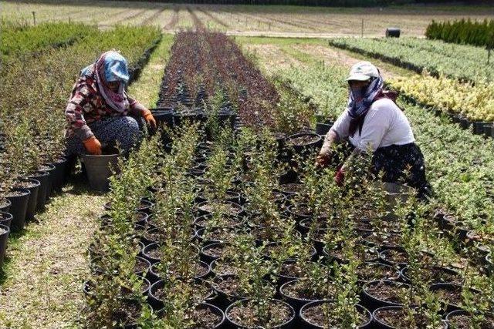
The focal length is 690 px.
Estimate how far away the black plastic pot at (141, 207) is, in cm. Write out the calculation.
Opposite edges: (104, 203), (151, 206)
True size ≈ 37.4 cm
Size in the image = √((151 - 104)² + (206 - 203)²) = 47 px
Distance = focal length · true size / size in the image = 690 · 37.4 / 47 = 549.1 cm
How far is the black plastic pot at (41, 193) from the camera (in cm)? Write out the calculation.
Opposite edges: (41, 171), (38, 210)
True size ≈ 33.4 cm
Size in the image = √((41 - 38)² + (210 - 171)²) = 39 px
Distance = focal length · true size / size in the image = 690 · 33.4 / 39 = 590.9 cm
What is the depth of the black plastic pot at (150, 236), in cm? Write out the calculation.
Opposite edges: (140, 236), (163, 236)
True size ≈ 16.0 cm
Size in the image = 163 - 140 = 23 px
Distance = focal length · true size / size in the image = 690 · 16.0 / 23 = 480.0 cm
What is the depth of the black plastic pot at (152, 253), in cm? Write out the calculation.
Opposite edges: (153, 242), (153, 262)
True size ≈ 12.9 cm
Size in the image = 262 - 242 = 20 px
Distance = focal length · true size / size in the image = 690 · 12.9 / 20 = 445.1 cm
